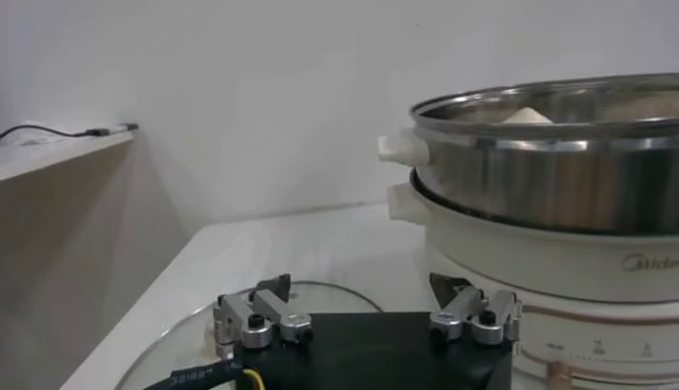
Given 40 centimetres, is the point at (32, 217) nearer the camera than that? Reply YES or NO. NO
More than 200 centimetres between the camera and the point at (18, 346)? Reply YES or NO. NO
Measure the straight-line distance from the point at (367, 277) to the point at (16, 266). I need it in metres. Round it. ~0.81 metres
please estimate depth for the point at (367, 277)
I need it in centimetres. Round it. ~48 centimetres
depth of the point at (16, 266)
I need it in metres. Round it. ~0.76 metres
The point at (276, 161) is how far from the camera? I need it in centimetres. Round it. ~69 centimetres
